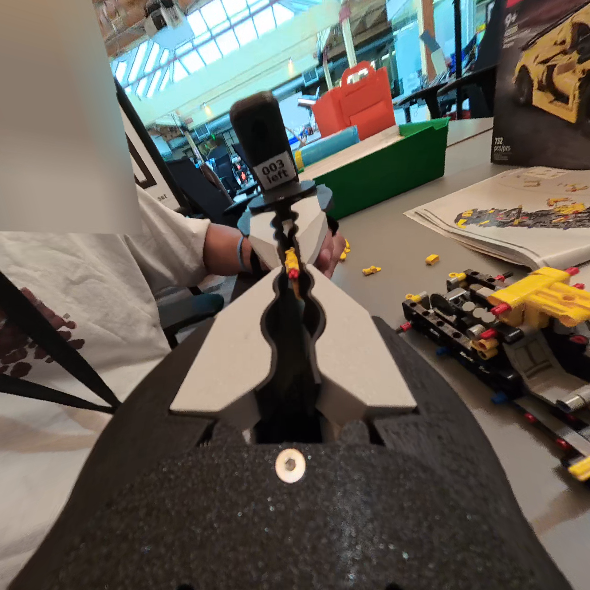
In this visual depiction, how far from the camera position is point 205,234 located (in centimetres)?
44.5

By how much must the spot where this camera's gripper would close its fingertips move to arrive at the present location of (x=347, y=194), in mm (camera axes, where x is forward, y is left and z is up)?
(365, -111, 195)

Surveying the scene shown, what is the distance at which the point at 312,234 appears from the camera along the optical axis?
0.17 meters

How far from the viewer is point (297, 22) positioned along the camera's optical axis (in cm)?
487.1

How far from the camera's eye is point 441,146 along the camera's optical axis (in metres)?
0.49

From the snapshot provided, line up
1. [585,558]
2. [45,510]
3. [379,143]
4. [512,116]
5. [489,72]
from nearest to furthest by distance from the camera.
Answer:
[585,558] < [45,510] < [512,116] < [379,143] < [489,72]

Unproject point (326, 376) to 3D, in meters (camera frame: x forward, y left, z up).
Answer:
(0.072, -0.009, -0.024)

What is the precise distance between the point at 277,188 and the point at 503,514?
284 millimetres

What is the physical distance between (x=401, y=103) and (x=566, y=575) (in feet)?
5.59

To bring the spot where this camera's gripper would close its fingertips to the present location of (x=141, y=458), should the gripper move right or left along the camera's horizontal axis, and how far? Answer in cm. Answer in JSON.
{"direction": "left", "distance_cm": 3.3}

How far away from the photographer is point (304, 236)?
16.9cm

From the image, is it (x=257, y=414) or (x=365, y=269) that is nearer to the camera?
(x=257, y=414)

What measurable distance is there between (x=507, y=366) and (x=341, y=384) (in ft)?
0.49

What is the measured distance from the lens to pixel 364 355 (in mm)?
79

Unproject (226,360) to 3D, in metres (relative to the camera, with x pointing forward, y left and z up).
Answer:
(0.077, 0.022, -0.021)

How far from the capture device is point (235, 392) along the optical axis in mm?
68

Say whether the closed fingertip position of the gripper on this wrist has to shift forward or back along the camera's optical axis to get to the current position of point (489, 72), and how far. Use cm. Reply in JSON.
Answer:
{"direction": "forward", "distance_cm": 69.4}

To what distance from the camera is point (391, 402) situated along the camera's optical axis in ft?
0.21

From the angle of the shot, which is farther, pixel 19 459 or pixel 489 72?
pixel 489 72

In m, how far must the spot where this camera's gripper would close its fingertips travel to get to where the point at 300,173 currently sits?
0.61

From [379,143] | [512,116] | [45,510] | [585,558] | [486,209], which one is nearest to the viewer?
[585,558]

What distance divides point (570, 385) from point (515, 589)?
0.536 ft

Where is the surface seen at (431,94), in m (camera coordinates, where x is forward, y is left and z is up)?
(1.290, -0.710, 1.045)

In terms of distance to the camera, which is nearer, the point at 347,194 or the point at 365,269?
the point at 365,269

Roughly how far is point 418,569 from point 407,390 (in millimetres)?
36

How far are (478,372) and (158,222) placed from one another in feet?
1.45

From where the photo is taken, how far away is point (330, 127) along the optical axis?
4.449 ft
